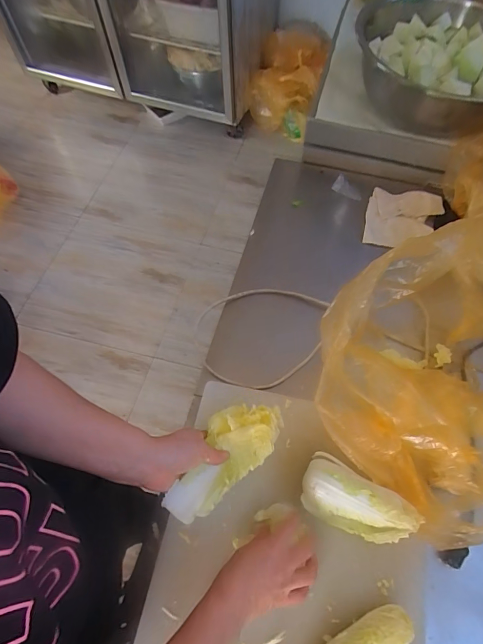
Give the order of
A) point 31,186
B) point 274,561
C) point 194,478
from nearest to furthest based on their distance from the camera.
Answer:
point 274,561 → point 194,478 → point 31,186

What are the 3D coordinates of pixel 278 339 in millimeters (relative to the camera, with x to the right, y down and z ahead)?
(73, 37, 710)

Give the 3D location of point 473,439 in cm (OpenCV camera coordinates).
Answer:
(31.2, 16.0, 46.9)

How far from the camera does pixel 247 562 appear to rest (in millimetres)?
397

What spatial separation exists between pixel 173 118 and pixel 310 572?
6.963 feet

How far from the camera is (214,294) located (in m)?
1.623

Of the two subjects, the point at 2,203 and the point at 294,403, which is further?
the point at 2,203

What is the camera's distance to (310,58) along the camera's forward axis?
1999mm

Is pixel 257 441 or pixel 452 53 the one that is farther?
pixel 452 53

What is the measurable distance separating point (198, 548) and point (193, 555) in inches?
0.40

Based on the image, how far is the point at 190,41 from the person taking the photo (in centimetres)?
172.4

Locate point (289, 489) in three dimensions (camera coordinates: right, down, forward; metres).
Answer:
(0.069, 0.238, 0.502)

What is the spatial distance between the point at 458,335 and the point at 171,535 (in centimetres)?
54.5

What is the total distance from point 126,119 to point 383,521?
2.142 metres

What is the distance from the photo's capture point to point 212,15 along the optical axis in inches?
63.21

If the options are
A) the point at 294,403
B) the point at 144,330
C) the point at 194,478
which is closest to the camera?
the point at 194,478

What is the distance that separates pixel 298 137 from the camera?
2.023 m

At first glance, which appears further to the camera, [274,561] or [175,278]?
[175,278]

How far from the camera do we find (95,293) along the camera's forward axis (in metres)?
1.568

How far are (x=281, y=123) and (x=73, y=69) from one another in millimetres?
978

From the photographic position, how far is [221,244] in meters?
1.715

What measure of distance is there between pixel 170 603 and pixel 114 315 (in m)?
1.212

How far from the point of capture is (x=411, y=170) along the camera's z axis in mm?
815
